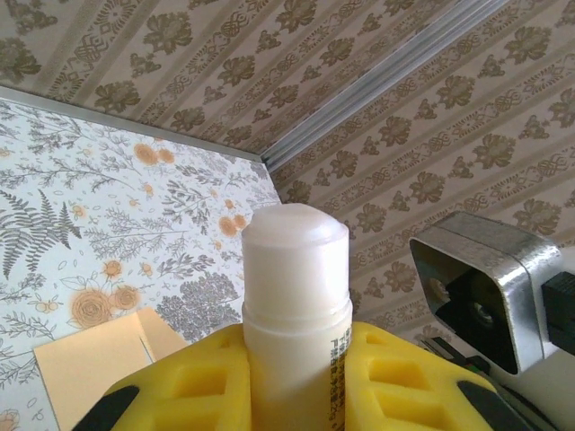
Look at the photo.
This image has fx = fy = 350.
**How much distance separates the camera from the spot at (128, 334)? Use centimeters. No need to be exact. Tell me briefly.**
Approximately 40 cm.

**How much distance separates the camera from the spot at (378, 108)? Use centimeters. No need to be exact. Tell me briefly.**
Approximately 77 cm.

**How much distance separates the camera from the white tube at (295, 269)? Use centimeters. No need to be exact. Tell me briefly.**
Approximately 7 cm.

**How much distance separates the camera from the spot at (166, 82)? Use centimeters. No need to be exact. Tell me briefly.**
Approximately 55 cm.

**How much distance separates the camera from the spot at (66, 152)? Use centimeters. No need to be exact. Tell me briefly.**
Approximately 45 cm.

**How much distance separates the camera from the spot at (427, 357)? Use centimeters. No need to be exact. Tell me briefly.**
Approximately 7 cm.

